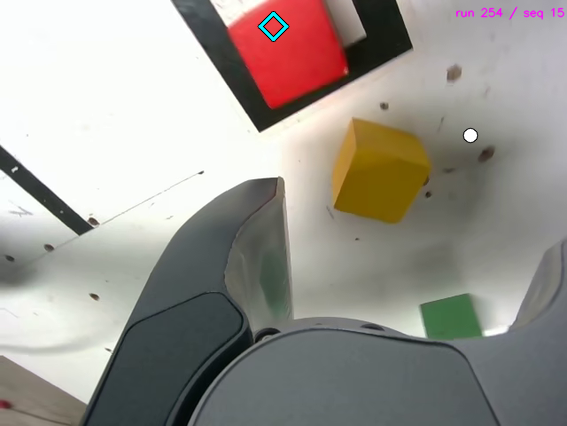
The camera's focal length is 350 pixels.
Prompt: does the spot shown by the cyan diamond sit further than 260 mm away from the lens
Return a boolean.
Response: false

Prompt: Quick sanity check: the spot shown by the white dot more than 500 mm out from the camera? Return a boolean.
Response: false

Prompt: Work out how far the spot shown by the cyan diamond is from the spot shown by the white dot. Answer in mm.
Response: 134 mm

